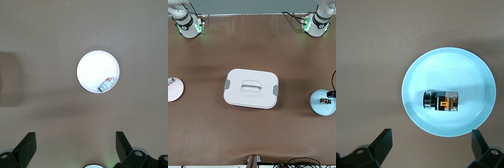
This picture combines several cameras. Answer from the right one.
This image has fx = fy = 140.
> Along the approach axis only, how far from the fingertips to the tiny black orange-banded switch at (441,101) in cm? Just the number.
9.2
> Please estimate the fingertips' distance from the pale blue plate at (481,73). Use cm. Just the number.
16.1
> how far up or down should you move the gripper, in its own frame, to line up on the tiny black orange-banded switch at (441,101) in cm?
up 2.5
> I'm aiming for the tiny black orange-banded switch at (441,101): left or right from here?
right
